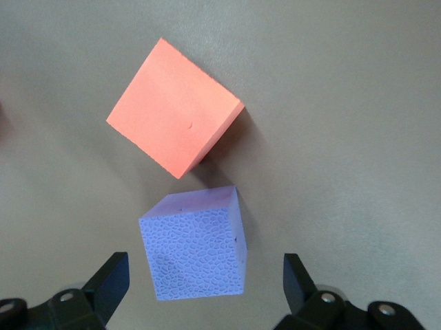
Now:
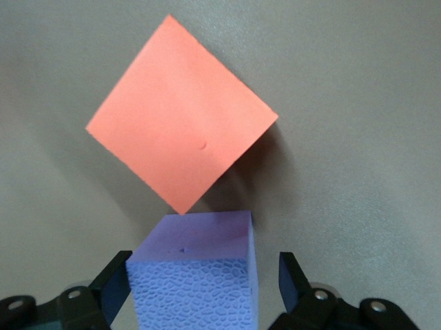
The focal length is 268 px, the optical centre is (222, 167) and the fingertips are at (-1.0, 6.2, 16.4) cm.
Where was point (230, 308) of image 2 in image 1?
[218, 248]
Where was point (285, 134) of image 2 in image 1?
[257, 121]
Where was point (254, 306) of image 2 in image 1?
[240, 255]
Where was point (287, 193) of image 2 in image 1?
[262, 169]
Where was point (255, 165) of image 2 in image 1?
[236, 148]
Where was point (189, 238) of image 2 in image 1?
[186, 203]
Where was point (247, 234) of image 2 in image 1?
[230, 196]
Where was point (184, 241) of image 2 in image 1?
[182, 205]
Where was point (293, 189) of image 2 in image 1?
[266, 165]
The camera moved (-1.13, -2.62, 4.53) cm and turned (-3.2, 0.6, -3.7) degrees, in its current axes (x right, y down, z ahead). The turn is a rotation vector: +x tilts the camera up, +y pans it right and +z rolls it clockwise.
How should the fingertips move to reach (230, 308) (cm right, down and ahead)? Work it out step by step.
Match in image 1: (218, 248)
Lens distortion: small
Without the rotation = (218, 248) rotated by (3.2, -0.6, 3.7) degrees = (211, 231)
Shift in y = 231 - 308 = -77 px
Pixels from centre = 231 - 167 = 64 px
Depth = (focal length * move down - pixels from centre * move ahead) / shift = (268 * (-2.62) - 64 * 4.53) / (-77) = (-702.16 - 289.92) / (-77) = -992.08 / (-77) = 12.9 cm
Right of the camera = (x - centre x) * depth / focal length = (230 - 222) * 12.9 / 268 = 0.4 cm
Down from the camera = (y - centre y) * depth / focal length = (308 - 167) * 12.9 / 268 = 6.8 cm
From the fingertips = (right, down, depth) - fingertips = (0.4, 6.8, 12.9) - (-1.0, 6.2, 16.4) = (1.4, 0.6, -3.5) cm
Between the fingers? maybe
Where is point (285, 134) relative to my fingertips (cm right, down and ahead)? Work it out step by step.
Match in image 1: (257, 121)
Lens distortion: small
Without the rotation = (257, 121) rotated by (3.2, -0.6, 3.7) degrees = (258, 108)
Shift in x = 258 - 285 = -27 px
Pixels from centre = 258 - 222 = 36 px
Depth = (focal length * move right - pixels from centre * move ahead) / shift = (268 * (-1.13) - 36 * 4.53) / (-27) = (-302.84 - 163.08) / (-27) = -465.92 / (-27) = 17.3 cm
Right of the camera = (x - centre x) * depth / focal length = (285 - 222) * 17.3 / 268 = 4.1 cm
Down from the camera = (y - centre y) * depth / focal length = (134 - 167) * 17.3 / 268 = -2.1 cm
From the fingertips = (right, down, depth) - fingertips = (4.1, -2.1, 17.3) - (-1.0, 6.2, 16.4) = (5.1, -8.3, 0.9) cm
Between the fingers? no
